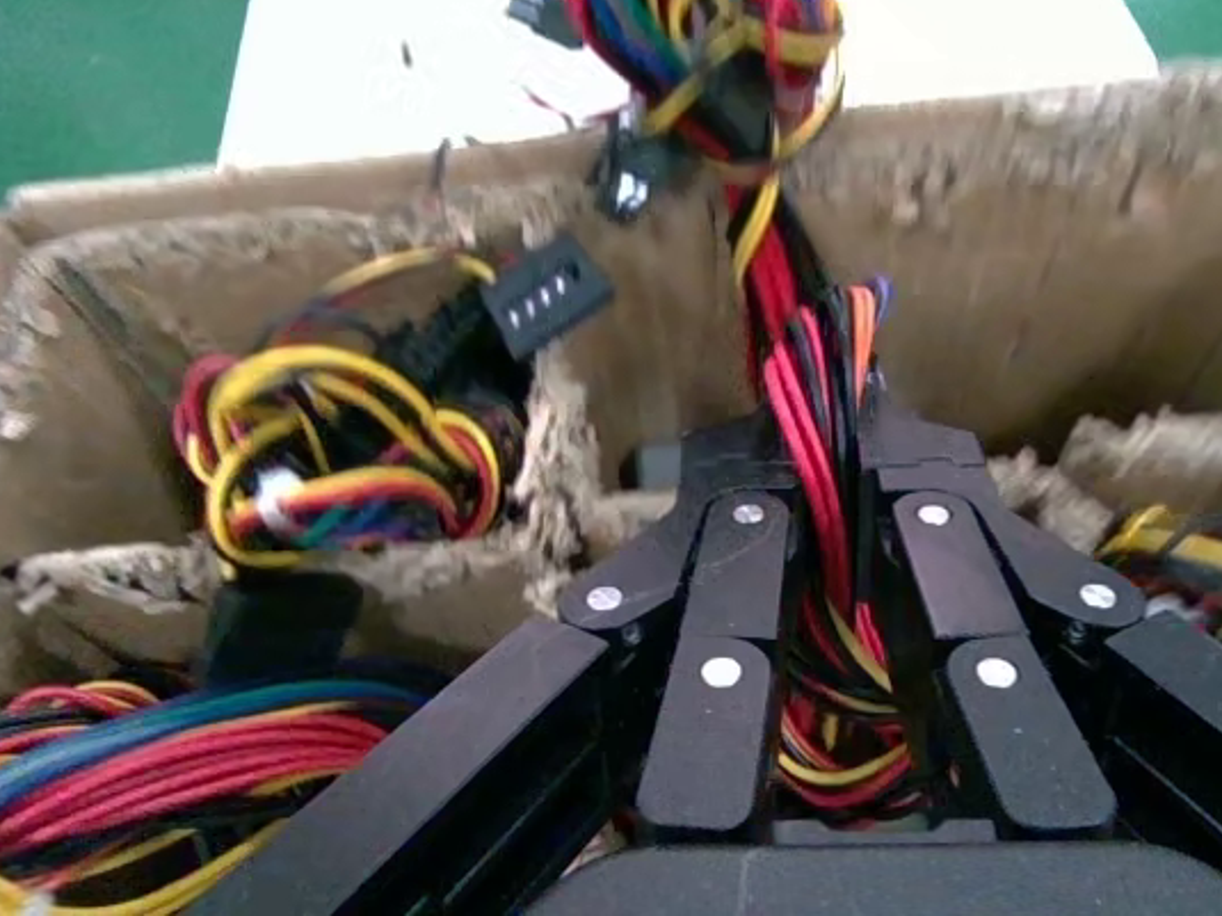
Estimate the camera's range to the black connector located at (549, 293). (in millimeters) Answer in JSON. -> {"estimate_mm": 194}
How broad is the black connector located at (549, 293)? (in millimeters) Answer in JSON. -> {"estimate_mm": 22}
